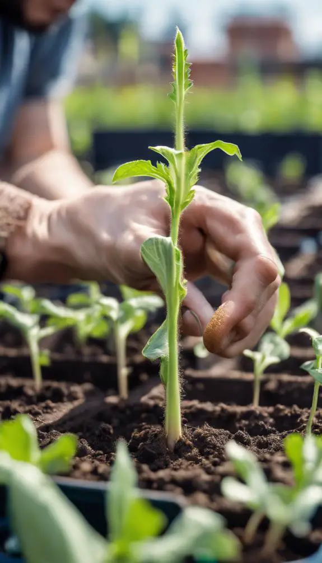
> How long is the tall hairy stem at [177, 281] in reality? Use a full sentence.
The physical length of the tall hairy stem at [177, 281] comes to roughly 19.2 centimetres.
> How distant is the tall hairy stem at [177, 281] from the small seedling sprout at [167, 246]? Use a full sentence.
The estimated distance from the tall hairy stem at [177, 281] to the small seedling sprout at [167, 246] is 2.5 centimetres.
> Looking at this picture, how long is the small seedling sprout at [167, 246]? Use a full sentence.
The span of the small seedling sprout at [167, 246] along its longest direction is 20.8 centimetres.
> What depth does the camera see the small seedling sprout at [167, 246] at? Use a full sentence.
The distance between the lens and the small seedling sprout at [167, 246] is 49.1 centimetres.
